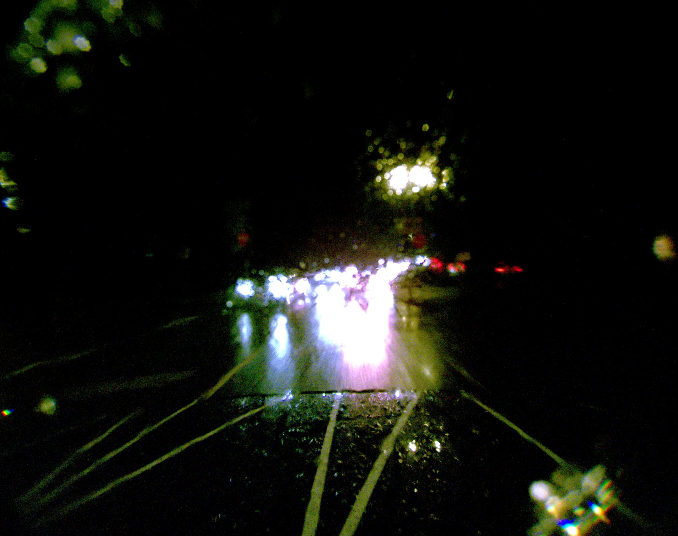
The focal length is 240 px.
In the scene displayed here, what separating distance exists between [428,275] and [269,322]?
6313mm

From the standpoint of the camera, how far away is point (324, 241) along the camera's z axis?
5533 cm

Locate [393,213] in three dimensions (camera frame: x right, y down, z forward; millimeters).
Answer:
(2922, -3106, 13021)

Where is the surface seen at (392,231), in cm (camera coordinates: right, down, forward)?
(290, -215, 1321)

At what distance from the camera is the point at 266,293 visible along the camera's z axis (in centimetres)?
915

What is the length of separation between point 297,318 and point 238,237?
27.7ft

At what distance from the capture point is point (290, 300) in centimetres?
1000

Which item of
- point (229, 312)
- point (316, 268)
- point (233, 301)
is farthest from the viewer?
point (316, 268)

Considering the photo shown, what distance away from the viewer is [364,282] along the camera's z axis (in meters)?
13.4

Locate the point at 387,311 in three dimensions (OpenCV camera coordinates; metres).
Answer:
(1.74, 1.52, 8.80)

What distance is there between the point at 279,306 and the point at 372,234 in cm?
685

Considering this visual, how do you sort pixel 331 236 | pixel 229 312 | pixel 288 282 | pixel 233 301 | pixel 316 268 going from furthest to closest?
1. pixel 331 236
2. pixel 316 268
3. pixel 233 301
4. pixel 288 282
5. pixel 229 312

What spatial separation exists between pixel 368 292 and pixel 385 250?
2.54 m

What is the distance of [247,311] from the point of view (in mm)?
9007

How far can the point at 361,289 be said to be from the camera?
525 inches

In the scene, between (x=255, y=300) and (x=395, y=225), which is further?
(x=395, y=225)

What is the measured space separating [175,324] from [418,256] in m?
21.1

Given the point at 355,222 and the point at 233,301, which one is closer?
the point at 233,301

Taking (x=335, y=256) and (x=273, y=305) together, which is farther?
(x=335, y=256)

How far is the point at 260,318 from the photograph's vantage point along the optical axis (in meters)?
9.00

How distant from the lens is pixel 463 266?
32.2 m

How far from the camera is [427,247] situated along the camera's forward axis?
1276 centimetres

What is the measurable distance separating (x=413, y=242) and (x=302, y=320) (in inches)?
322
